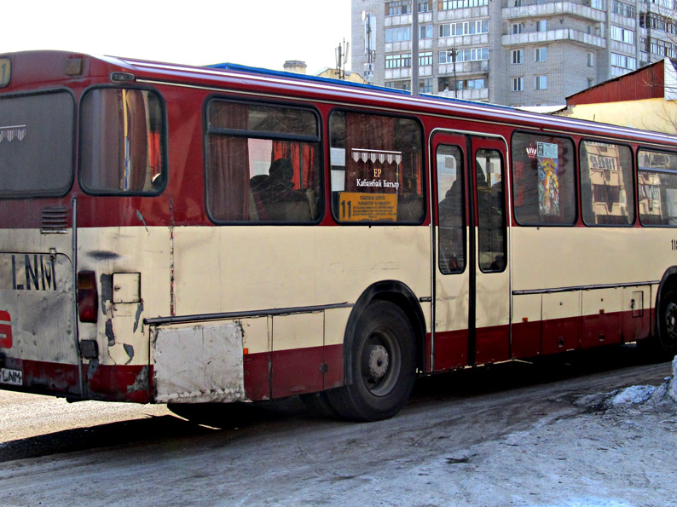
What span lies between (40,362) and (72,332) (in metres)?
0.42

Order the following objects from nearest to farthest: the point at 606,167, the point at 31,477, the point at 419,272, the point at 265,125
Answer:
the point at 31,477
the point at 265,125
the point at 419,272
the point at 606,167

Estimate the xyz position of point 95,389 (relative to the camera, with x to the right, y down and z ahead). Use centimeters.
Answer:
(-174, 98, 666)

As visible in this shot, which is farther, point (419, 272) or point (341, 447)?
point (419, 272)

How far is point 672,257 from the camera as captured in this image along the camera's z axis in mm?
13164

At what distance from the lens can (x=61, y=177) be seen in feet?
22.5

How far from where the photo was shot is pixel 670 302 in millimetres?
13289

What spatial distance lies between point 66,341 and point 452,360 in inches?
163

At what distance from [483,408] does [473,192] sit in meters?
2.26

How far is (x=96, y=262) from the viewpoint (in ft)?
21.7

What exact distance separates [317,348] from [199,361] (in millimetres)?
1294

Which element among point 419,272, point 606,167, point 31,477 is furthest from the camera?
point 606,167

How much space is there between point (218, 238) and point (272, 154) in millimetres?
939

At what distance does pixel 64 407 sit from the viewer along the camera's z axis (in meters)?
9.13

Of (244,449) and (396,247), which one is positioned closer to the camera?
(244,449)

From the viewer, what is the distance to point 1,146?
23.9 ft

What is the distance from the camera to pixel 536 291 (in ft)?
34.9

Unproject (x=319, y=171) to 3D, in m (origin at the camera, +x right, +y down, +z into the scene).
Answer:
(-0.17, -0.71, 8.09)

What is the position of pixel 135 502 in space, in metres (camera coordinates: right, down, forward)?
(-1.28, 1.57, 5.90)

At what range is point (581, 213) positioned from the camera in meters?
11.4

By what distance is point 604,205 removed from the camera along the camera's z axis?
11860 millimetres

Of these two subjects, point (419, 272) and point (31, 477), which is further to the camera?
point (419, 272)

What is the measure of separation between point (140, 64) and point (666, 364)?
8991 millimetres
